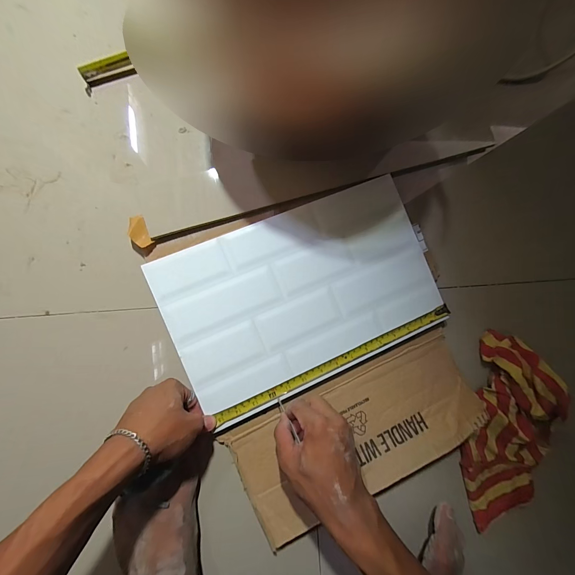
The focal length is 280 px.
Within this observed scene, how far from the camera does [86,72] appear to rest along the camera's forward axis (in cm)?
38.1

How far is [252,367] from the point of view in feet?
1.29

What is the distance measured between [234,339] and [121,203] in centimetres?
25.4

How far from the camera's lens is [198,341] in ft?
1.25

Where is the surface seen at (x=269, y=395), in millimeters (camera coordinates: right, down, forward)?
(-25, 154, 393)

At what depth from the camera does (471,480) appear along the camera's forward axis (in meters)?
0.44

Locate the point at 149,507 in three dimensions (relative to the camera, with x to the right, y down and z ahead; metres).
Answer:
(-0.175, 0.279, 0.351)

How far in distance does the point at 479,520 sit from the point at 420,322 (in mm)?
337

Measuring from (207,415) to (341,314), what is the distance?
238 mm

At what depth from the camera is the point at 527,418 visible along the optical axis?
1.436 ft

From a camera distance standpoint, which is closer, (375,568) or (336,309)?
(375,568)

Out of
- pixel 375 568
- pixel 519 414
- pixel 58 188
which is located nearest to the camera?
pixel 375 568

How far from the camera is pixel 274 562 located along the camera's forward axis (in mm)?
396

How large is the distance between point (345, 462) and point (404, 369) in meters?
0.20

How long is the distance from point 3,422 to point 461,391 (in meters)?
0.66

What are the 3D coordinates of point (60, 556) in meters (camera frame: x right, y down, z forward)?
(-0.181, 0.215, 0.221)

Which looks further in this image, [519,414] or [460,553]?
[519,414]

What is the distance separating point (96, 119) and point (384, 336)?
530mm

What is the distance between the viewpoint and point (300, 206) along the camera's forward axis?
0.42 m

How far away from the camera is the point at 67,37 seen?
398 mm

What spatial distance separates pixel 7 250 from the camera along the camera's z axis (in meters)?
0.36

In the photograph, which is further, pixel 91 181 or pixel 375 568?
pixel 91 181

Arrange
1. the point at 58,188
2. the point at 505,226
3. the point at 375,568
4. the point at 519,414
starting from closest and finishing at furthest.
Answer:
1. the point at 375,568
2. the point at 58,188
3. the point at 519,414
4. the point at 505,226
